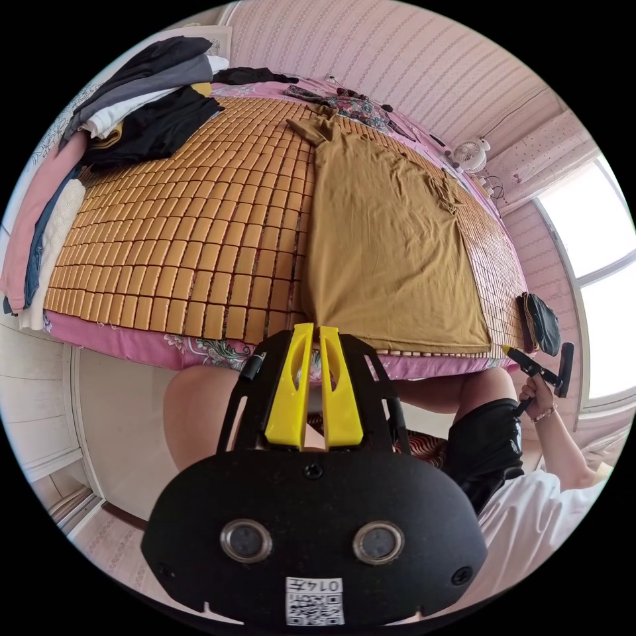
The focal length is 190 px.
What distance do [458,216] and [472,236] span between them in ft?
0.256

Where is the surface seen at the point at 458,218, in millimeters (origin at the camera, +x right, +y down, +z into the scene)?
(427, -324, 424)

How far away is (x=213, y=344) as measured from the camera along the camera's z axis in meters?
0.178

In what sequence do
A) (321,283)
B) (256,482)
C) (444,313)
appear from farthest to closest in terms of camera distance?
(444,313) > (321,283) > (256,482)

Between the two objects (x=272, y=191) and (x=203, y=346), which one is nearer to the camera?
(x=203, y=346)

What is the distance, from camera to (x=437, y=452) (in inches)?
11.43

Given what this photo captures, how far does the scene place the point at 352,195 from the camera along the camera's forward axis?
274mm

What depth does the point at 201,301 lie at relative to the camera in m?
0.175

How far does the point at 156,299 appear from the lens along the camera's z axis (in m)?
0.157

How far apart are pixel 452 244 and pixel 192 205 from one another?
0.521 metres

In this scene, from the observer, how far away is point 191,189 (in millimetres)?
188

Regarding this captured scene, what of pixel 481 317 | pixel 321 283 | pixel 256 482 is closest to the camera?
pixel 256 482

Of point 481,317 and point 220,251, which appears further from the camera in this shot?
point 481,317

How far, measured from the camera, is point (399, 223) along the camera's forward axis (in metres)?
0.300

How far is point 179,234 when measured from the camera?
0.176 m

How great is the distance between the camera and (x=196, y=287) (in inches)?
6.91

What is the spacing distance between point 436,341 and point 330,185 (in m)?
0.312

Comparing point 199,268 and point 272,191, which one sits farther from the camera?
point 272,191

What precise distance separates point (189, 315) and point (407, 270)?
30.8cm

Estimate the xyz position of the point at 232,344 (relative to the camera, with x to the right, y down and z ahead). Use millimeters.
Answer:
(-91, 21, 182)

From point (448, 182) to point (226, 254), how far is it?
2.882 ft

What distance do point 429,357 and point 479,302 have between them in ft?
0.807

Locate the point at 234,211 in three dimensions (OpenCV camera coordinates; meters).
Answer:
(-0.113, -0.150, 0.206)
